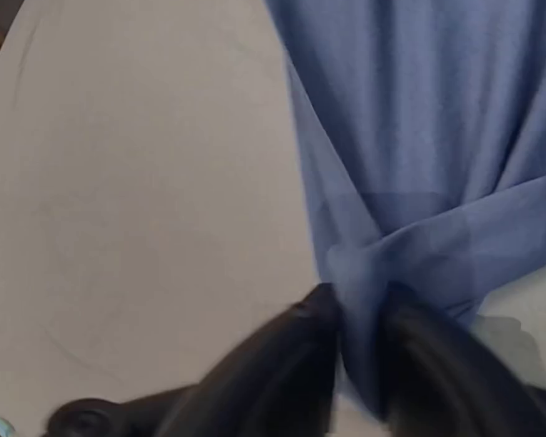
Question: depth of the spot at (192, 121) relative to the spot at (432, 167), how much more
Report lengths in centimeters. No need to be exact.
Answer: 7

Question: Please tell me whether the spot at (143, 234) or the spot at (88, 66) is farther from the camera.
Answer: spot at (88, 66)

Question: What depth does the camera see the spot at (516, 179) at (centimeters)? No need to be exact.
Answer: 10

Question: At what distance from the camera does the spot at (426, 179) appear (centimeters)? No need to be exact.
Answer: 12

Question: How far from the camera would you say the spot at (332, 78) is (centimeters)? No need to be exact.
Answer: 14

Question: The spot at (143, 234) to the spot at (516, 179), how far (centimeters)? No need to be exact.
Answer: 18

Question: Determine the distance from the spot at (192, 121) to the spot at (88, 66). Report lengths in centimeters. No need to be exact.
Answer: 17

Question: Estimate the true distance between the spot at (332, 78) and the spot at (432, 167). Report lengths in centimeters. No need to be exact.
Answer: 6

